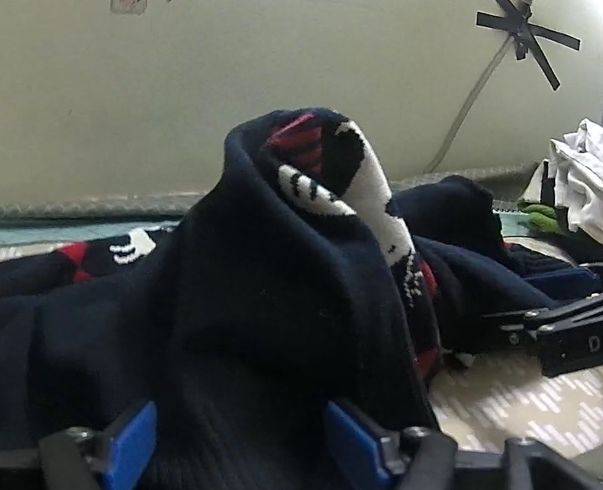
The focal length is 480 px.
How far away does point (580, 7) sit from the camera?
0.614 meters

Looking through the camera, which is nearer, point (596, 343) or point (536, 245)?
point (596, 343)

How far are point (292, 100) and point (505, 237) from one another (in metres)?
0.262

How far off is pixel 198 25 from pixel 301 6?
0.354 ft

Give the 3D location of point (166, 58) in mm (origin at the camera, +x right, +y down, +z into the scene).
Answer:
(-118, -173, 407)

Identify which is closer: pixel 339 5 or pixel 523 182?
pixel 339 5

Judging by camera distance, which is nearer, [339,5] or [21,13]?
[21,13]

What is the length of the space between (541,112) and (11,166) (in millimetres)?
684

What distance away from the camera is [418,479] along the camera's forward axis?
79 millimetres

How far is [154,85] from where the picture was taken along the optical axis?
1.344ft

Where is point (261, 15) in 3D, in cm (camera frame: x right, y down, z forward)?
(-3.3, -22.5, 43.3)

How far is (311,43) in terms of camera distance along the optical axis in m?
0.466

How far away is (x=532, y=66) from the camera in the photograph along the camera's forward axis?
60.8 centimetres

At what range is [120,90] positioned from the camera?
1.300 ft

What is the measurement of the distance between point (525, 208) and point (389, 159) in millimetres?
188

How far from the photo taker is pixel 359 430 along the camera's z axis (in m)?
0.112

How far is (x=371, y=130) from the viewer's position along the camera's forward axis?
53.0 cm

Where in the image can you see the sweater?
(132, 343)
